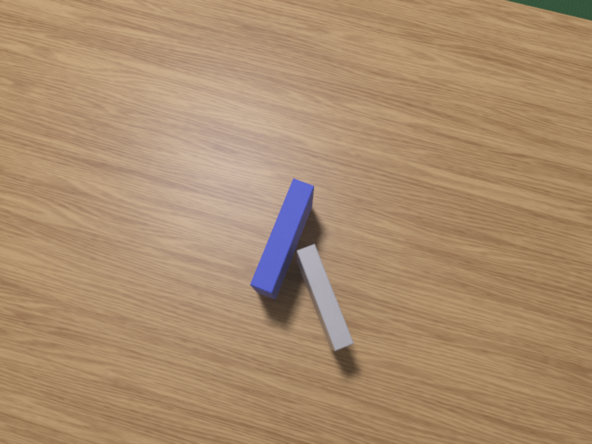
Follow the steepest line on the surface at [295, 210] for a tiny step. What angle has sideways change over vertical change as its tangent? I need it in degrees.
90
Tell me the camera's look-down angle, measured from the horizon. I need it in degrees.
77
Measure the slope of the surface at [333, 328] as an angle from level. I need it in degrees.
0
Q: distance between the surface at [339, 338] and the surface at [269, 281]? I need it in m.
0.08
